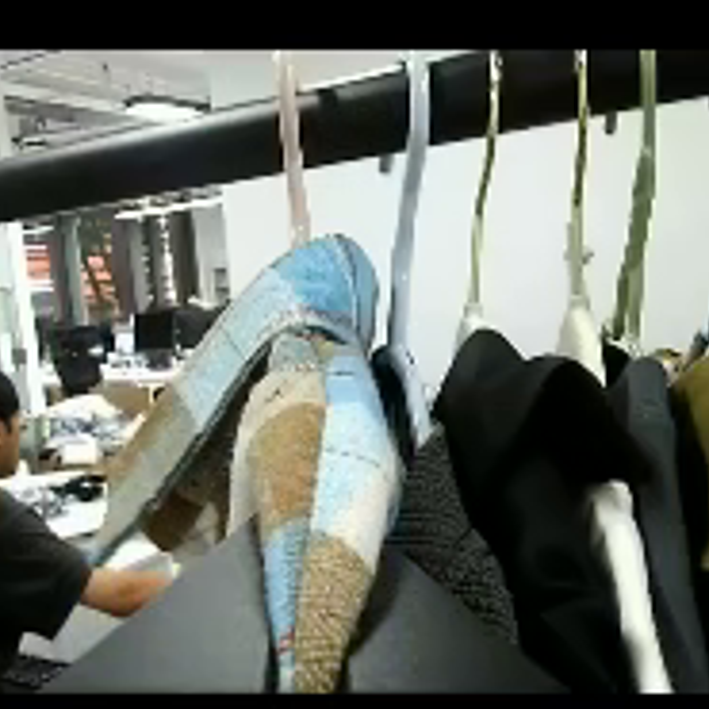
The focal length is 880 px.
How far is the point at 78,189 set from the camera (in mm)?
377

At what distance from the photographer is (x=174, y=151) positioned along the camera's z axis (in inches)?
13.76

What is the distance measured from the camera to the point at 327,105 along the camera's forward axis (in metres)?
0.314

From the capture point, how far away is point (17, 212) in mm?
400

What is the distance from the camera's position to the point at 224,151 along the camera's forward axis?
34.1 centimetres

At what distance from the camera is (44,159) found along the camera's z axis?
1.251 ft

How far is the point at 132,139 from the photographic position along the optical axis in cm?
35.7

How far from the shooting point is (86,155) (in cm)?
36.9

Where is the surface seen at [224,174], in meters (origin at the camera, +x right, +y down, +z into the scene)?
(-0.051, -0.070, 0.346)

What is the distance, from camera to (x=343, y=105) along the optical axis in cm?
31.2
